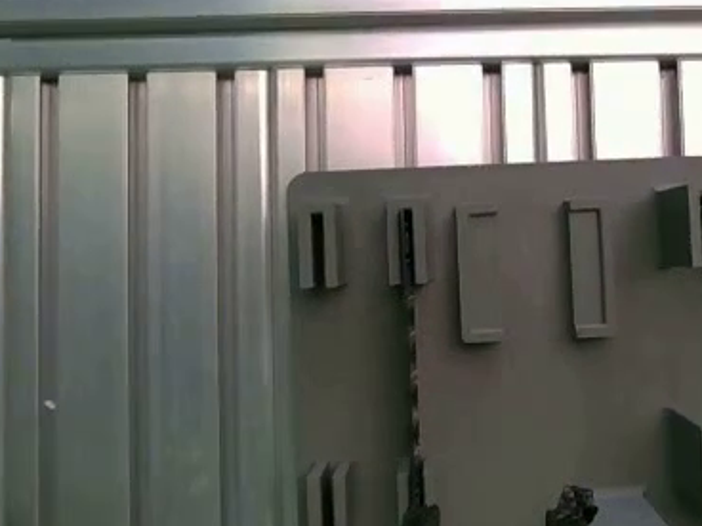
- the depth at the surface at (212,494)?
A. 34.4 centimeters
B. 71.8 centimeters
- A
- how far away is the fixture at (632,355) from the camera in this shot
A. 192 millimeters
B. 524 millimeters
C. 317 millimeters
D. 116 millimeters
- C
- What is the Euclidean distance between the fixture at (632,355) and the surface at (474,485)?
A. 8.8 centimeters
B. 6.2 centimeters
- A
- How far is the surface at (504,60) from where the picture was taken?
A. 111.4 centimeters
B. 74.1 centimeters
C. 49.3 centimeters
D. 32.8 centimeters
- D
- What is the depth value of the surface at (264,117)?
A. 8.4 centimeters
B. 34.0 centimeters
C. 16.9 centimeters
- B
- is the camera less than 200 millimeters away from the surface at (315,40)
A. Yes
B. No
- B
